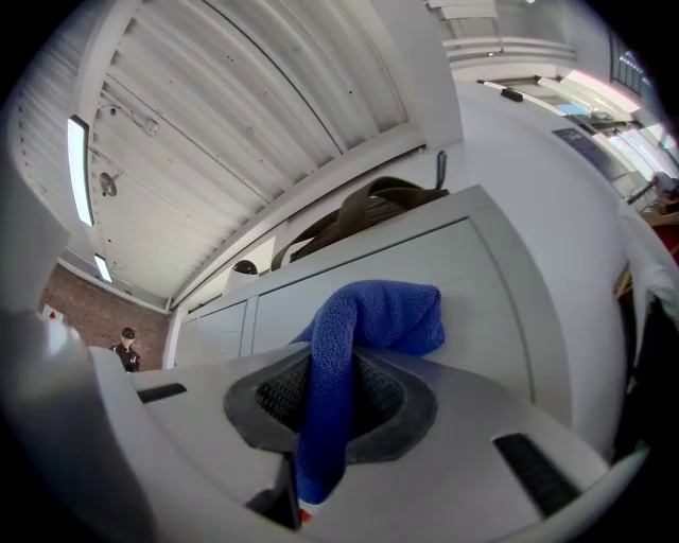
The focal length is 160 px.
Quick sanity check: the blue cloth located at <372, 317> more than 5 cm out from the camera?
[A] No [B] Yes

B

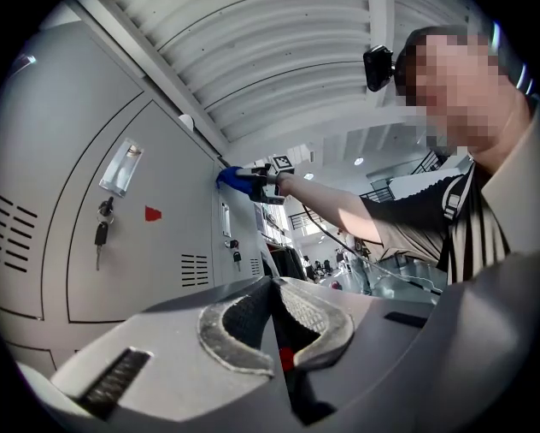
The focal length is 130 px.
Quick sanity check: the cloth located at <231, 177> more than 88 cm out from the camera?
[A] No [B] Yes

A

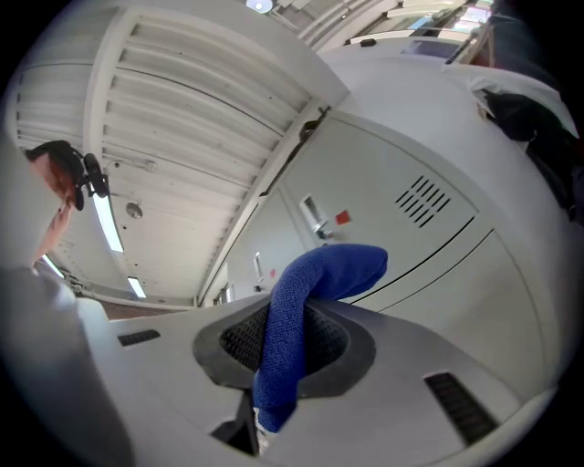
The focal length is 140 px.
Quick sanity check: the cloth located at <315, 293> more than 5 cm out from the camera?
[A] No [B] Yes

B

